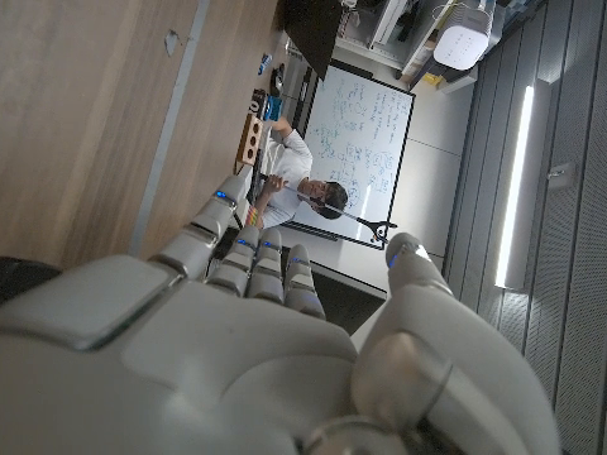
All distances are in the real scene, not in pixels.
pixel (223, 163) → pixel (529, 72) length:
2.4 m
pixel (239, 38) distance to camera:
0.4 m
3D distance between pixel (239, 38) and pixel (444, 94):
2.5 m
